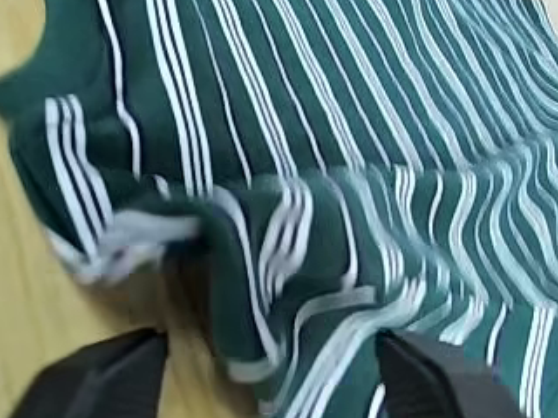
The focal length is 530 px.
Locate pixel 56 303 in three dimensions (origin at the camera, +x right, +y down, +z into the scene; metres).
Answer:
(-0.052, 0.022, 0.117)

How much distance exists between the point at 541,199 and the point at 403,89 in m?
0.083

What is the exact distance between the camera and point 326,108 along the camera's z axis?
0.211 metres

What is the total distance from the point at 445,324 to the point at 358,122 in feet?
0.282

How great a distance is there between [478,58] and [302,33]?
0.132m

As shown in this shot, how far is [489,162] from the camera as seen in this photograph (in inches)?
10.05

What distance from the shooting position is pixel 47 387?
0.066 metres

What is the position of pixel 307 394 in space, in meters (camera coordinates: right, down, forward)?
(0.007, 0.045, 0.126)

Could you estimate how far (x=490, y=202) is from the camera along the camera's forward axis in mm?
235

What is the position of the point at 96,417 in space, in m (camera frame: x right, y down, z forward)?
(-0.024, 0.027, 0.063)

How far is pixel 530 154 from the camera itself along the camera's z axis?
0.283 m

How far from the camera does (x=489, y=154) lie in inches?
10.36

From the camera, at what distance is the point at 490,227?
22.6cm

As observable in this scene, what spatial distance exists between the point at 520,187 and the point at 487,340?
0.341 feet

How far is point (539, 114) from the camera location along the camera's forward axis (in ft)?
1.056

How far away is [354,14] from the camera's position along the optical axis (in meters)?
0.269

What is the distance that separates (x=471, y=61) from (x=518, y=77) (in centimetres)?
4.0
